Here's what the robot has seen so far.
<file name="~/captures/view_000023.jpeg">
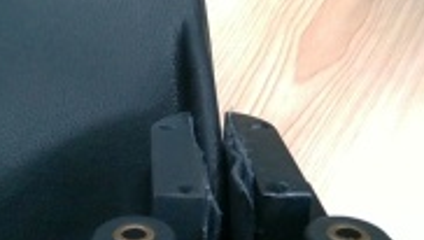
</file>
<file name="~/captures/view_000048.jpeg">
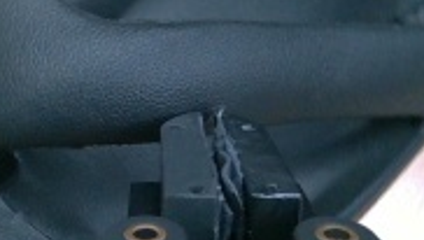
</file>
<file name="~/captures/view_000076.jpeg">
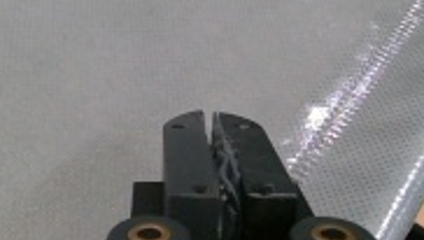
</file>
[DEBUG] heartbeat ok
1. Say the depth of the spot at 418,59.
Roughly 14.5 cm.
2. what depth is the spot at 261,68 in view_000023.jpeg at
Roughly 23.0 cm.
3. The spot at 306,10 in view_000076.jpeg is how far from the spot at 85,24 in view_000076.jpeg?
Roughly 6.5 cm.
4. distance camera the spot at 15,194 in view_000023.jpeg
Roughly 13.1 cm.
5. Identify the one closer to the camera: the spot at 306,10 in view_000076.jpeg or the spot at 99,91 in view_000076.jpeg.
The spot at 99,91 in view_000076.jpeg.
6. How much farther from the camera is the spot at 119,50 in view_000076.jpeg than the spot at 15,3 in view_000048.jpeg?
4.0 cm.
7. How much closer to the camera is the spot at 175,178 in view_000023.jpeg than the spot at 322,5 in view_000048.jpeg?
9.3 cm.
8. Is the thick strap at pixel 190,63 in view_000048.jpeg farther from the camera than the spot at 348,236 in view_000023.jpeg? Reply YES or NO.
YES.
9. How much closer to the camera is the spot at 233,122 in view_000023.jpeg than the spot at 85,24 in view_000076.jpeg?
2.3 cm.
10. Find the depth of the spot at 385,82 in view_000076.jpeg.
Roughly 14.1 cm.
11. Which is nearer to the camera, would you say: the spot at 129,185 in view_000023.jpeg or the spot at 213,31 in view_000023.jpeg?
The spot at 129,185 in view_000023.jpeg.
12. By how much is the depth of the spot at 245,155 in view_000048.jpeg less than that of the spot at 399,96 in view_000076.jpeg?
4.8 cm.
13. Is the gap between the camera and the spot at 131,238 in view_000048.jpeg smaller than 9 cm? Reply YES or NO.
YES.
